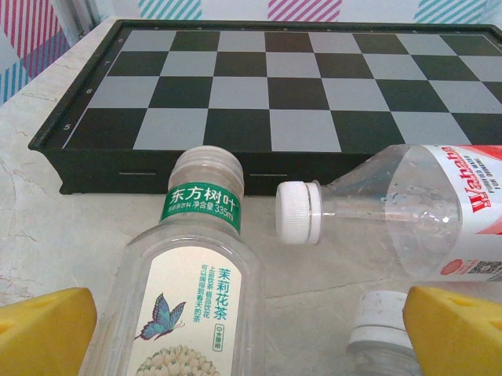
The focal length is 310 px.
(1) To look directly at the Wahaha bottle near (409,207), should a person facing the camera head-on turn left or right?
Solution: left
(2) Would the centre of the photo get closer to the Wahaha bottle near (409,207) if the Wahaha bottle near (409,207) were nudged slightly leftward?
Solution: yes
